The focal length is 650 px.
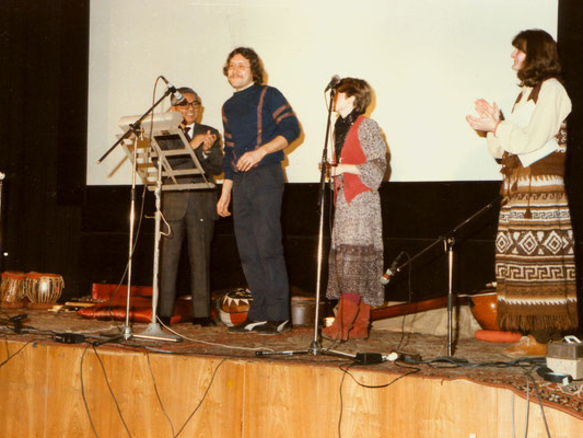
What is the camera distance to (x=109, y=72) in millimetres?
5966

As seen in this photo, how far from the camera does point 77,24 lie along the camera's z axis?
6128 mm

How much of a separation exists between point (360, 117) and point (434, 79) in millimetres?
1192

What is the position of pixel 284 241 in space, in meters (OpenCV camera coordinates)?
(-0.05, 0.18, 5.23)

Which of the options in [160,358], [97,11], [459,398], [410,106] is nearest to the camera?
[459,398]

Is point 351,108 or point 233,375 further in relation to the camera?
point 351,108

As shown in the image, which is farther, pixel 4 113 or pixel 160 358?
pixel 4 113

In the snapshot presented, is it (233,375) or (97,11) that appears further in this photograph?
(97,11)

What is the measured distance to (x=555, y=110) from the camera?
294 cm

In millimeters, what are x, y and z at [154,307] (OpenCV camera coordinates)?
(-732, 471, 3448)

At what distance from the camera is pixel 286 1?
516cm

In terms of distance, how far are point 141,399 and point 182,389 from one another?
0.75 ft

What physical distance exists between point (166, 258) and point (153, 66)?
2.16 metres

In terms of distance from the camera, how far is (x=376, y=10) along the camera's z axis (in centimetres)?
486

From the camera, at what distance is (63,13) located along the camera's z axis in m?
6.17

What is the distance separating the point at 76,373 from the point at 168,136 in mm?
1311

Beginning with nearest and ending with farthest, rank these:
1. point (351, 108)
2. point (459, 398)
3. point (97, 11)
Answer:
1. point (459, 398)
2. point (351, 108)
3. point (97, 11)

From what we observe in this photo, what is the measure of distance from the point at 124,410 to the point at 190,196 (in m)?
1.67

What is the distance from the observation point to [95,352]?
3192 millimetres

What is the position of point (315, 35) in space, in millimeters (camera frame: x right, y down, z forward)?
(186, -1421, 5019)

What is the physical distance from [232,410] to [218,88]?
3.24m

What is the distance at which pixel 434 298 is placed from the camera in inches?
180

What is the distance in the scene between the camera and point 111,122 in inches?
235
